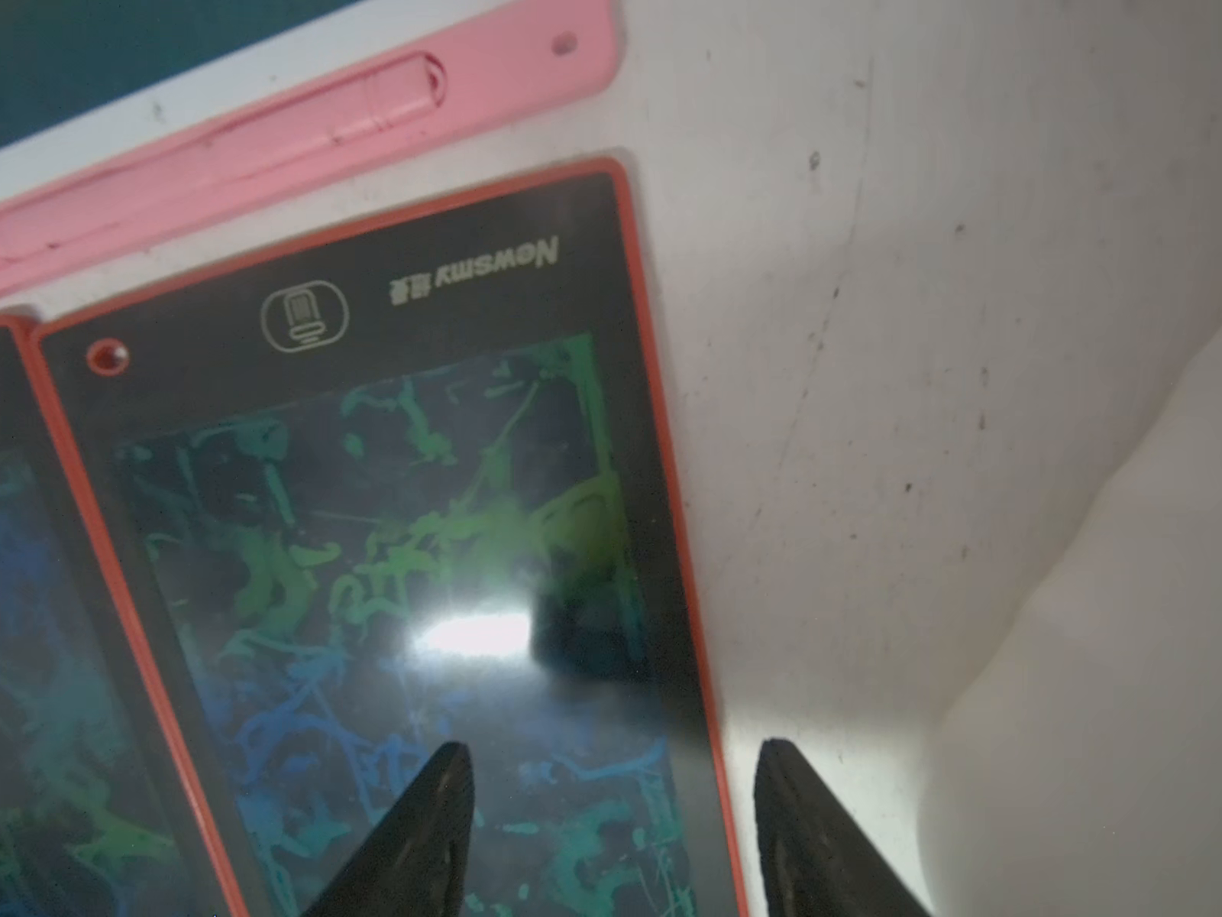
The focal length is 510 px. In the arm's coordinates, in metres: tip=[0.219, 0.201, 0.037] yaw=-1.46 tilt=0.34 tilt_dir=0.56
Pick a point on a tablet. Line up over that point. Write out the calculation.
Tablet: at (370, 428)
Where the gripper would land: (585, 691)
Error right in the image ≈ -0.045 m
Error up in the image ≈ 0.055 m
Image right, in the arm's axes = (cos(yaw), sin(yaw)) = (cos(-1.46), sin(-1.46)) = (0.111, -0.994)
Image up, in the arm's axes = (-sin(yaw), cos(yaw)) = (0.994, 0.111)
Move = error right · image right + error up · image up = -0.045 · (0.111, -0.994) + 0.055 · (0.994, 0.111) = (0.050, 0.051) m
Target = tip + move = (0.219, 0.201) + (0.050, 0.051) = (0.269, 0.252) m
Length of the move = √(0.050² + 0.051²) = 0.071 m
Lined up before moving (within 0.02 m)? 0.071 ≥ 0.02, so no
